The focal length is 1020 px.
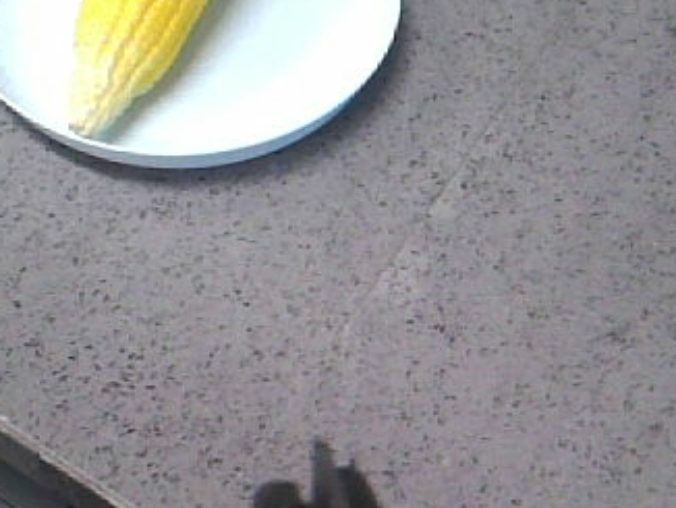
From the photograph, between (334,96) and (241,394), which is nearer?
(241,394)

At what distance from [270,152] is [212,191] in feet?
0.10

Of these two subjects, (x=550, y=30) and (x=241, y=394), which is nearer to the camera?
(x=241, y=394)

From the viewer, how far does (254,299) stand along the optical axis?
36.7 cm

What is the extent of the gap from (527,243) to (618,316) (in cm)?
4.3

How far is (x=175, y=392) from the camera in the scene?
1.129 feet

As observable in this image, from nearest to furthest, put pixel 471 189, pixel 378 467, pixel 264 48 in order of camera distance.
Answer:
pixel 378 467, pixel 471 189, pixel 264 48

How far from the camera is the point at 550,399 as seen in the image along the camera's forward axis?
1.163 ft

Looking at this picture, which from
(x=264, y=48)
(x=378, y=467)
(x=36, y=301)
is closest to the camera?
(x=378, y=467)

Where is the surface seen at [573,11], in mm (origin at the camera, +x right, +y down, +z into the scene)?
(104, -108, 463)

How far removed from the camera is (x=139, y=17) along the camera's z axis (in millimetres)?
389

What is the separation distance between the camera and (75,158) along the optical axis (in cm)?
39.6

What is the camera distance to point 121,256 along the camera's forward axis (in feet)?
1.22

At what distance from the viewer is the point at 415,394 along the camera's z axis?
351 mm

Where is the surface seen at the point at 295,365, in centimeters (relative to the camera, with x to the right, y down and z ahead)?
(-1.5, 3.9, 35.4)

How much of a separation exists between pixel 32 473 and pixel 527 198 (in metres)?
0.21

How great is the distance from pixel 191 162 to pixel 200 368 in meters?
0.08

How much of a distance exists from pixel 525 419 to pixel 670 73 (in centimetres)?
18.3

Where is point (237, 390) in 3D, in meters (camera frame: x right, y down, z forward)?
(-0.034, 0.047, 0.346)

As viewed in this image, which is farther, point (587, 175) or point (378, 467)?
point (587, 175)

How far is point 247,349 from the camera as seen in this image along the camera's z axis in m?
0.36

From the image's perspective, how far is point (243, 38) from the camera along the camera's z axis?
0.43 meters

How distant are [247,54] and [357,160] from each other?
0.224ft
